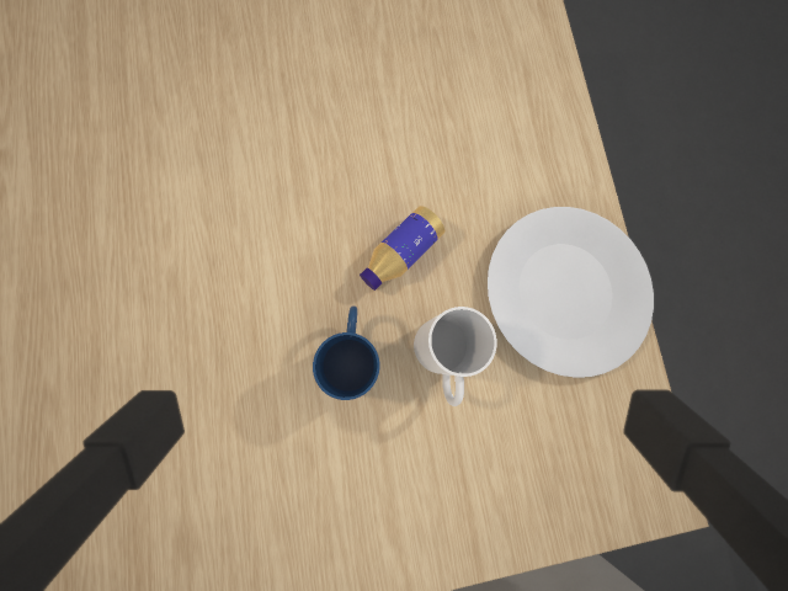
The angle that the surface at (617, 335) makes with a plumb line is 73°.
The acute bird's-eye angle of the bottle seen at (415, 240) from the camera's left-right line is 46°.
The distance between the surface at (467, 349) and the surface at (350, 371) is 16.4 cm.
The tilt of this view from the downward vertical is 11°.
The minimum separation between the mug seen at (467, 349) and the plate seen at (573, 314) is 4.3 cm.
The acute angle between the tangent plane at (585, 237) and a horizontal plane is 17°.
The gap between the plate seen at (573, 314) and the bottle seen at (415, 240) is 7.6 cm.
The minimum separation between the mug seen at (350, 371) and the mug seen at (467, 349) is 5.5 cm.
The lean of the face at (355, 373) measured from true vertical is 90°.
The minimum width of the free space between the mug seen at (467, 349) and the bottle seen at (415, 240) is 7.1 cm.
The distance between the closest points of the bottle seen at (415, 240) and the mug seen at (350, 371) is 3.9 cm.
